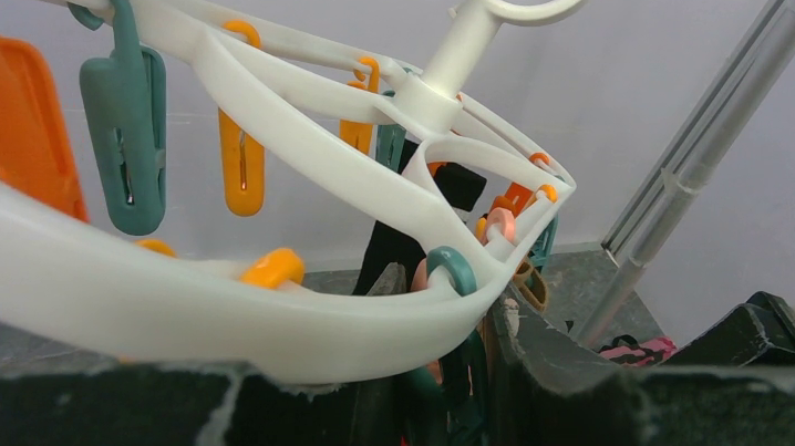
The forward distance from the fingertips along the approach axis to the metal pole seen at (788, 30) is 206 millimeters.
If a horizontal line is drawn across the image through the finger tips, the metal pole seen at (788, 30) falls above it.
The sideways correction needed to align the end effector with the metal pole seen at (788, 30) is 221 millimeters to the right.
